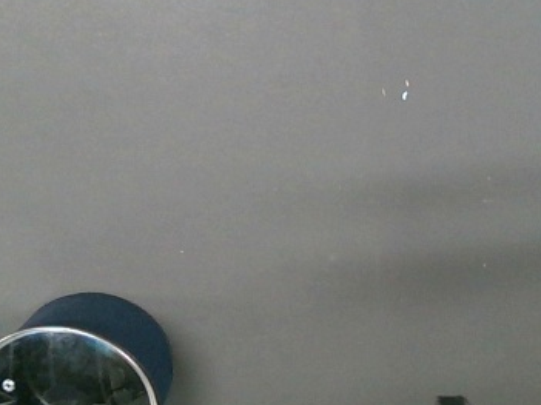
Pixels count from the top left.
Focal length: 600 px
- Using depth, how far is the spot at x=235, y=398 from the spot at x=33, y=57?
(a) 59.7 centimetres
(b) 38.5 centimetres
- (b)
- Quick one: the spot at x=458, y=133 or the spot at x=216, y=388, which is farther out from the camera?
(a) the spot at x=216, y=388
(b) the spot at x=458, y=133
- (a)
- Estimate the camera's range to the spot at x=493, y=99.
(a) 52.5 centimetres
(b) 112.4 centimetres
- (a)
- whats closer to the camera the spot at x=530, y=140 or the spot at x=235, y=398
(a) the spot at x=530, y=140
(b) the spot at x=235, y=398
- (a)
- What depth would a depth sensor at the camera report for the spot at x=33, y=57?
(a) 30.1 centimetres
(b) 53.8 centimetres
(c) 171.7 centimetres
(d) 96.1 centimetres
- (b)
